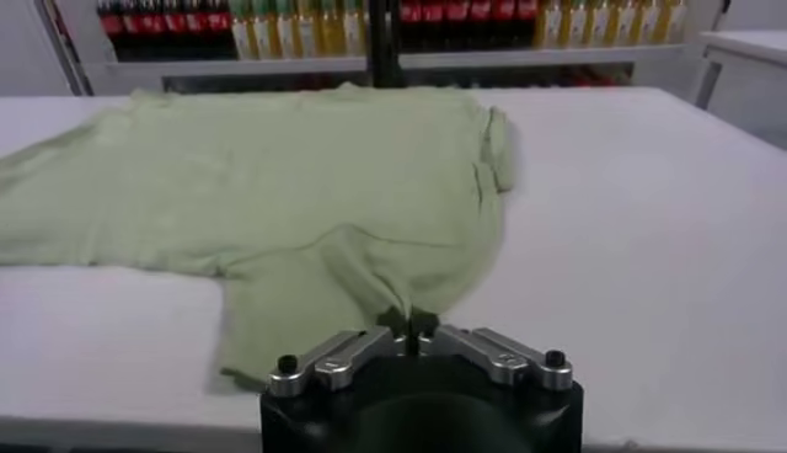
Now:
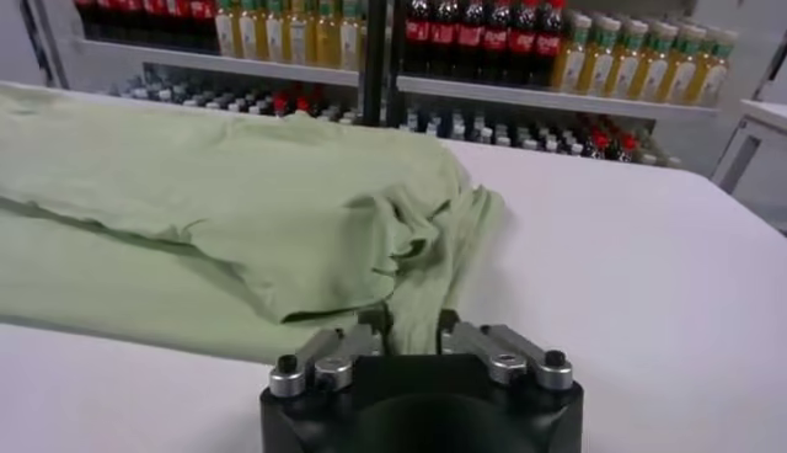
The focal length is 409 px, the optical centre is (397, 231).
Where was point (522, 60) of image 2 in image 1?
[506, 26]
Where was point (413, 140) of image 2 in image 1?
[436, 93]
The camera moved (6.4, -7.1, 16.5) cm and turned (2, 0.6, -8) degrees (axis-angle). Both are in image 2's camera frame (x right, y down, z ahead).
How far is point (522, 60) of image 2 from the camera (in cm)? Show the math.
Same point in image 1: (506, 26)
Lens distortion: small
Corrected for the turn = (506, 26) rotated by (-2, -0.6, 8) degrees = (526, 61)
Parallax in x = 526 - 522 = 4 px, too small to triangulate
Estimated depth: about 111.9 cm
